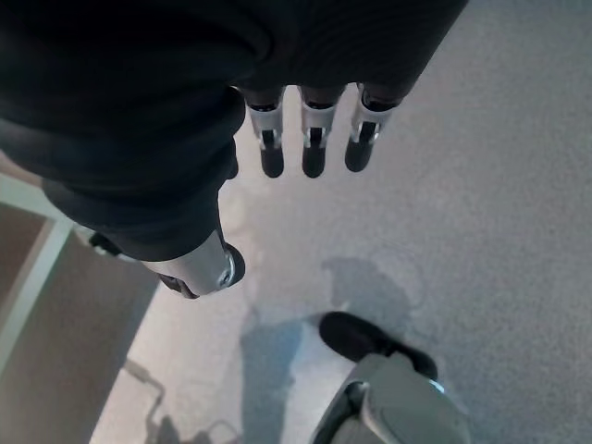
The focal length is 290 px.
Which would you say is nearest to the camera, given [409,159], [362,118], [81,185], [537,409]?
[81,185]

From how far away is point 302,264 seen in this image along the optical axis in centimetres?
54.2

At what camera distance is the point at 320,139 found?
17.2 centimetres

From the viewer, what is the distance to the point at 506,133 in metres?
0.502

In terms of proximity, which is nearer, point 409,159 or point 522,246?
point 522,246

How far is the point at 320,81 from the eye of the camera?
0.074m

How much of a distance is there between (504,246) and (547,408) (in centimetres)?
23.6

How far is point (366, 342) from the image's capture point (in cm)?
45.5

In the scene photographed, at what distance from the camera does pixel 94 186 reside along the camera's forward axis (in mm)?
64

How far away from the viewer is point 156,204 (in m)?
0.075

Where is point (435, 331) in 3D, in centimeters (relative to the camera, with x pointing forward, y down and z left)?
(46.4, 15.3, -24.4)

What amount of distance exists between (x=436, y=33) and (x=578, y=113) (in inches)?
24.98

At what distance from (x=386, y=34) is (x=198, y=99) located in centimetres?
4.2

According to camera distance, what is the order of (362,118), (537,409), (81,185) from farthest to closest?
(537,409) > (362,118) > (81,185)

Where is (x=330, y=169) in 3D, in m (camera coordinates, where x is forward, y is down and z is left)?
(0.572, -0.129, -0.097)

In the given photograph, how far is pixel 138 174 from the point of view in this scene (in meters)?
0.063

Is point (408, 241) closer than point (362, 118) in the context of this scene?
No

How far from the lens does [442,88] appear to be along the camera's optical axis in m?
0.550

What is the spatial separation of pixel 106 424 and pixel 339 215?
1.949 feet

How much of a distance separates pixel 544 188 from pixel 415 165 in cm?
19.7

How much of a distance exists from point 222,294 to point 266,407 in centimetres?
21.0

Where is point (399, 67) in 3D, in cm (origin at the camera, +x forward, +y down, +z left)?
(7.3, -4.2, -2.9)
